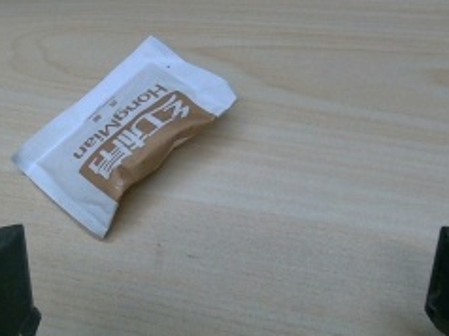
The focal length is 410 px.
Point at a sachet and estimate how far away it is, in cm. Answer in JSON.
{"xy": [121, 144], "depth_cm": 12.6}
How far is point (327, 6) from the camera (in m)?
0.168
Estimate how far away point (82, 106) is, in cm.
14.6
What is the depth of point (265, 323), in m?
0.106
